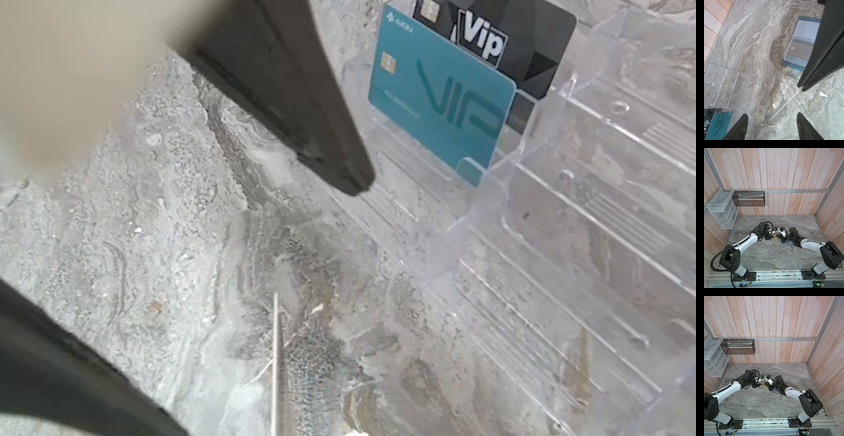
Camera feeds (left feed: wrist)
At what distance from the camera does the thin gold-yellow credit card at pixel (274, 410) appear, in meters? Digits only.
0.250
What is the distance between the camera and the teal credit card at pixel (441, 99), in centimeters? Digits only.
30.4
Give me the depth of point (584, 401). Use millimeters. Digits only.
261
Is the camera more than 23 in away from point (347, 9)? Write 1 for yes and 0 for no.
0
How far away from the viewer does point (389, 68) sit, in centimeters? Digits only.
32.6
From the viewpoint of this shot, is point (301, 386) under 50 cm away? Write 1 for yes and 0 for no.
1
